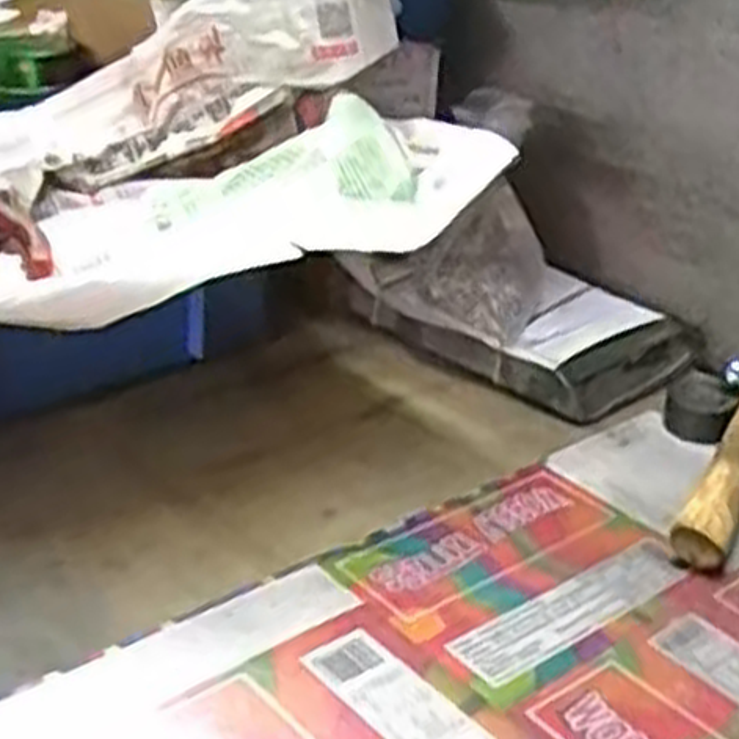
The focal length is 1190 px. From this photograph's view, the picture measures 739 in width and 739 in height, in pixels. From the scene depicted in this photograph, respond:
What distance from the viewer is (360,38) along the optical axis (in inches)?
25.01

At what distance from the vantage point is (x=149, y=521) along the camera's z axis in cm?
54.4

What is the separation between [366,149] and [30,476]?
219 millimetres

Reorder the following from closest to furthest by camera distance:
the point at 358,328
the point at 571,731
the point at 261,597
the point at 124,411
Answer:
the point at 571,731 → the point at 261,597 → the point at 124,411 → the point at 358,328

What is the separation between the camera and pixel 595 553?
20.85 inches

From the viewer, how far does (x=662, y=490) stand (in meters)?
0.579

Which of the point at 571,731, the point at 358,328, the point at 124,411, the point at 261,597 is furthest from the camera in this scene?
the point at 358,328

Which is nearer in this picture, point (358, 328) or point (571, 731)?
point (571, 731)

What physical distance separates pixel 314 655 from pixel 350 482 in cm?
12.3

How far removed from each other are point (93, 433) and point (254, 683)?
0.665 ft

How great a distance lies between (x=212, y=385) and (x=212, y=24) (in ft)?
0.649

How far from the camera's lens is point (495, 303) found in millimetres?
660

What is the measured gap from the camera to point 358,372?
69.2 cm

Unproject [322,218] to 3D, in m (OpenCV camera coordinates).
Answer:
(-0.021, -0.067, 0.529)

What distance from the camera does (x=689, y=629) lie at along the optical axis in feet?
1.586

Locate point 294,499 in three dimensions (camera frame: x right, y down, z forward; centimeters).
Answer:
(-3.4, 5.9, 56.2)

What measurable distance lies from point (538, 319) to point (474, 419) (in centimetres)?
7.9

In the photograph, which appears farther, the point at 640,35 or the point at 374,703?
the point at 640,35

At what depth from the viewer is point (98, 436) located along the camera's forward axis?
61.1 cm

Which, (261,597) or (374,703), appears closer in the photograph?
(374,703)

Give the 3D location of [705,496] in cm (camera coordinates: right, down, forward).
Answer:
(15.2, 5.7, 53.7)

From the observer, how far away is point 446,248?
27.12 inches

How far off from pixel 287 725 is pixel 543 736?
0.090 metres
